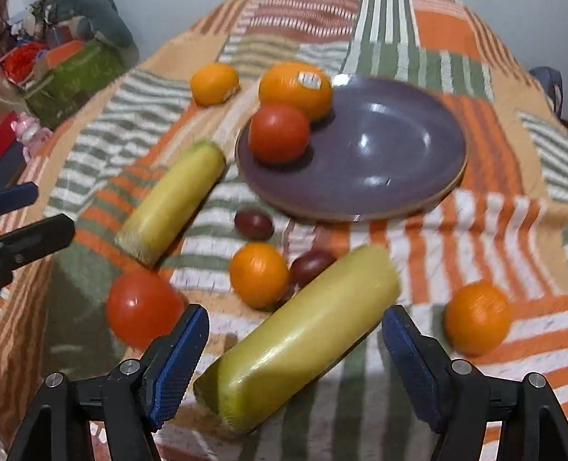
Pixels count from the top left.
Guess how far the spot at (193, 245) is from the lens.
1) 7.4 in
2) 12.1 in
1
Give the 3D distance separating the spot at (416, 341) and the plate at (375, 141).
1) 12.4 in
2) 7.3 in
2
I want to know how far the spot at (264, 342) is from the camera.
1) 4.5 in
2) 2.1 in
1
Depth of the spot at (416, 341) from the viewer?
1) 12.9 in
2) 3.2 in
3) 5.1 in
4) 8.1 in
2
